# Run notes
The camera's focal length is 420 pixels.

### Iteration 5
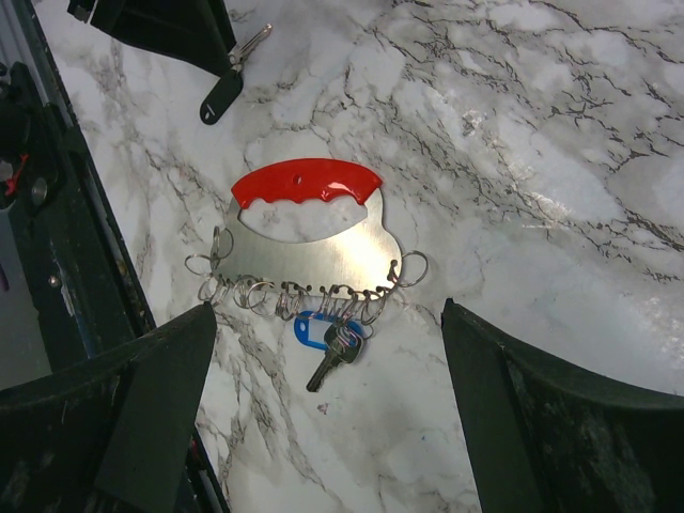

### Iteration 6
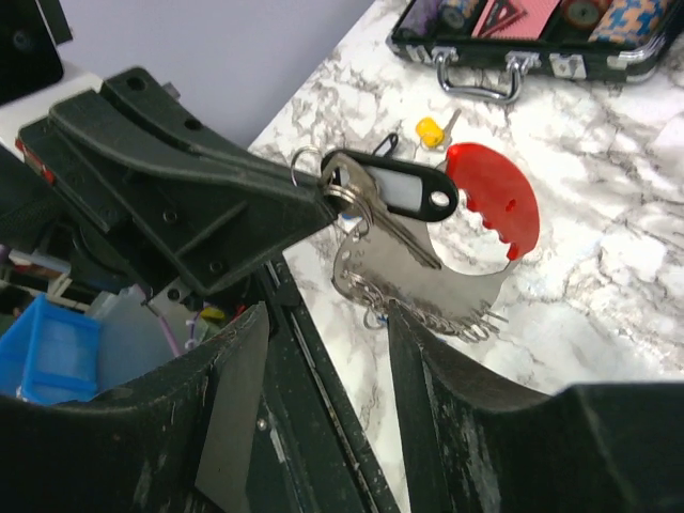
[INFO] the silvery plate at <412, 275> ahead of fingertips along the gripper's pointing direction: 1.8 centimetres
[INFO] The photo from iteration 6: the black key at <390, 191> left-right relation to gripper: right
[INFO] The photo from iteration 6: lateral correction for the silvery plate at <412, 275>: right
